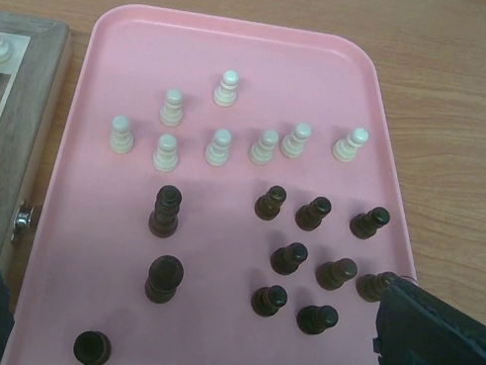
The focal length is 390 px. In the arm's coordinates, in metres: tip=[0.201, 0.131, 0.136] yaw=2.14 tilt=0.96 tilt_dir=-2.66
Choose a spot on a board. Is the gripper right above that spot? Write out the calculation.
Board: pixel (1, 129)
Where the gripper would land: (169, 338)
Gap right in the picture ≈ -0.105 m
Gap up in the picture ≈ 0.107 m
Picture right, in the arm's axes = (cos(yaw), sin(yaw)) = (cos(2.14), sin(2.14)) = (-0.539, 0.842)
Picture up, in the arm's axes = (-sin(yaw), cos(yaw)) = (-0.842, -0.539)
Move = gap right · picture right + gap up · picture up = -0.105 · (-0.539, 0.842) + 0.107 · (-0.842, -0.539) = (-0.033, -0.146) m
New position = tip + move = (0.201, 0.131) + (-0.033, -0.146) = (0.168, -0.015) m
Length of the move = √((-0.033)² + (-0.146)²) = 0.150 m
Lined up (within 0.02 m)? 0.150 ≥ 0.02, so no
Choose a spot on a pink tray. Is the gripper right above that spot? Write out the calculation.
Pink tray: pixel (202, 344)
Where the gripper would land: (169, 338)
Gap right in the picture ≈ 0.017 m
Gap up in the picture ≈ -0.003 m
Picture right, in the arm's axes = (cos(yaw), sin(yaw)) = (cos(2.14), sin(2.14)) = (-0.539, 0.842)
Picture up, in the arm's axes = (-sin(yaw), cos(yaw)) = (-0.842, -0.539)
Move = gap right · picture right + gap up · picture up = 0.017 · (-0.539, 0.842) + (-0.003) · (-0.842, -0.539) = (-0.007, 0.016) m
New position = tip + move = (0.201, 0.131) + (-0.007, 0.016) = (0.194, 0.147) m
Length of the move = √((-0.007)² + 0.016²) = 0.017 m
Lined up (within 0.02 m)? 0.017 < 0.02, so yes
